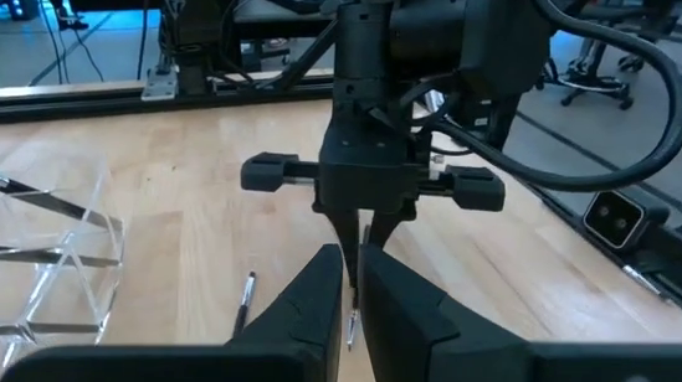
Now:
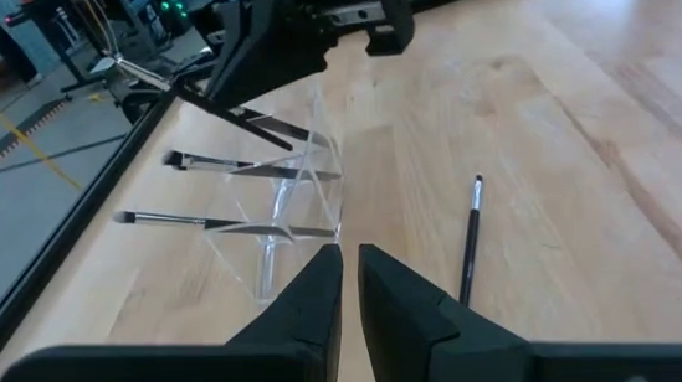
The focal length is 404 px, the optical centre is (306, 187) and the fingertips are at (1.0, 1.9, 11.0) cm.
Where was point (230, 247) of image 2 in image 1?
out of view
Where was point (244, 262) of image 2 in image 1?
out of view
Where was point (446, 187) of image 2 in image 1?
[222, 281]
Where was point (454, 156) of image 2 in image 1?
[234, 250]
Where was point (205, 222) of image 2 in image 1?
out of view
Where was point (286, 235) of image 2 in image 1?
[25, 334]
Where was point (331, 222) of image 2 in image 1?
[94, 315]
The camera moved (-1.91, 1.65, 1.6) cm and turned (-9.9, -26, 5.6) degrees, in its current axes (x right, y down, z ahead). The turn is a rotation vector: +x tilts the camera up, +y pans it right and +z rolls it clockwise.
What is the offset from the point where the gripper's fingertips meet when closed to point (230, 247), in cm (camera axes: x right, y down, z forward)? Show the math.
Same point in image 1: out of view, so can't triangulate
Depth ≈ 33.7 cm
Right of the camera = (x − centre x) × depth ÷ focal length = (230 − 306) × 33.7 ÷ 404 = -6.3 cm
Down from the camera = (y − centre y) × depth ÷ focal length = (247 − 187) × 33.7 ÷ 404 = 5.0 cm
Offset = (right, down, depth) − fingertips = (-6.3, 5.0, 33.7) − (1.0, 1.9, 11.0) = (-7.3, 3.1, 22.7) cm
Is that point where the fingertips would close? no
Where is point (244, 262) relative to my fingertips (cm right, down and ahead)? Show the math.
Same point in image 1: out of view, so can't triangulate
Depth ≈ 31.8 cm
Right of the camera = (x − centre x) × depth ÷ focal length = (244 − 306) × 31.8 ÷ 404 = -4.9 cm
Down from the camera = (y − centre y) × depth ÷ focal length = (262 − 187) × 31.8 ÷ 404 = 5.9 cm
Offset = (right, down, depth) − fingertips = (-4.9, 5.9, 31.8) − (1.0, 1.9, 11.0) = (-5.9, 4.0, 20.8) cm
Is that point where the fingertips would close? no
